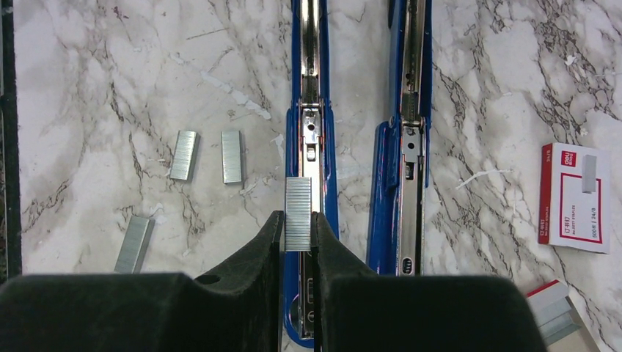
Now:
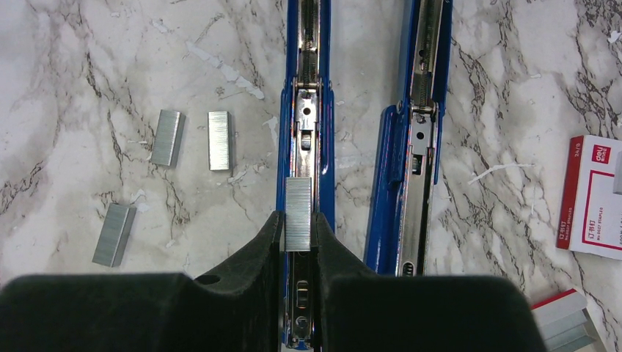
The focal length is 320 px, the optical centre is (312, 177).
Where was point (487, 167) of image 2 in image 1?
[471, 174]
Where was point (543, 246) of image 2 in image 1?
[527, 243]
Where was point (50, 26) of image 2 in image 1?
[79, 60]
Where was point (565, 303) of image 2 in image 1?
[550, 293]
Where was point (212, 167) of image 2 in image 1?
[225, 180]
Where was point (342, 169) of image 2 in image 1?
[342, 179]
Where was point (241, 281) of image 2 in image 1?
on the gripper
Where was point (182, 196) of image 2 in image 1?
[197, 208]
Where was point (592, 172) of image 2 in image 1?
[562, 175]
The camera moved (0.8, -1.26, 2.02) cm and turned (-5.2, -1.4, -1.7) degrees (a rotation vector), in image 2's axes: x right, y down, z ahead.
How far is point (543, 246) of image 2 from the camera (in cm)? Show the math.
Match in image 1: (527, 243)
Lens distortion: small
Without the rotation = (527, 243) rotated by (5.2, 1.4, 1.7) degrees = (533, 220)
Shift in y = 220 - 246 = -26 px
Pixels from centre = 220 - 177 = 43 px
Depth = (focal length * move down - pixels from centre * move ahead) / shift = (320 * (-1.26) - 43 * 2.02) / (-26) = (-403.2 - 86.86) / (-26) = -490.06 / (-26) = 18.8 cm
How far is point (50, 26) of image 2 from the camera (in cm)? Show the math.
Match in image 1: (79, 60)
Lens distortion: small
Without the rotation = (79, 60) rotated by (5.2, 1.4, 1.7) degrees = (86, 21)
Shift in x = 86 - 50 = 36 px
Pixels from centre = 86 - 312 = -226 px
Depth = (focal length * move right - pixels from centre * move ahead) / shift = (320 * 0.8 - (-226) * 2.02) / 36 = (256 - (-456.52)) / 36 = 712.52 / 36 = 19.8 cm
